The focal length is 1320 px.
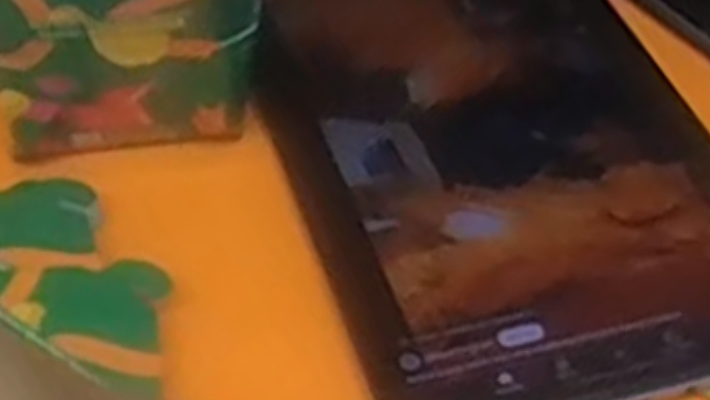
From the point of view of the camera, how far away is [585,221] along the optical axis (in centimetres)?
47.0

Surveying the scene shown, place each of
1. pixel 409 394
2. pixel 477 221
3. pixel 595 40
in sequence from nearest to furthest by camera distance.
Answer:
1. pixel 409 394
2. pixel 477 221
3. pixel 595 40

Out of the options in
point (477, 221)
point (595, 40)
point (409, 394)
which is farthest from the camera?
point (595, 40)

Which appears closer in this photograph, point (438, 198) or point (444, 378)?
point (444, 378)

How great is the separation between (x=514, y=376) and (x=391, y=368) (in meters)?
0.04

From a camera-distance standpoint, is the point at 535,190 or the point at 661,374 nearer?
the point at 661,374

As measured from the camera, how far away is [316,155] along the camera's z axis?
49.5 centimetres

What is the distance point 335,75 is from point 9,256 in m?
0.15

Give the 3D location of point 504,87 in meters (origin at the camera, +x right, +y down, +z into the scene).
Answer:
(0.060, -0.045, 0.529)

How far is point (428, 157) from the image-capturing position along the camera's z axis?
497 millimetres

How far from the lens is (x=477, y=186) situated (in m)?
0.48

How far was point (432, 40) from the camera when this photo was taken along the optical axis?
21.40 inches

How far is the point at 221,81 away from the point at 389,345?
123mm

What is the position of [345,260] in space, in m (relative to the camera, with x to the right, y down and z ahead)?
(-0.003, 0.021, 0.458)

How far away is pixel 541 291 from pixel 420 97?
0.353ft

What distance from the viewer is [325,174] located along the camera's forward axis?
1.598ft

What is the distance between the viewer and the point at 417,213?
1.559 feet

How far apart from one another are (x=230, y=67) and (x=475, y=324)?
0.441ft

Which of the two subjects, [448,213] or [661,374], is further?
[448,213]

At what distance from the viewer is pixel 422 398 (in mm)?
417

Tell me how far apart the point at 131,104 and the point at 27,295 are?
8.3cm

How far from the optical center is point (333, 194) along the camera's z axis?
1.575 feet

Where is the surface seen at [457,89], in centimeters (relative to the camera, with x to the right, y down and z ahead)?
(4.1, -4.4, 52.6)
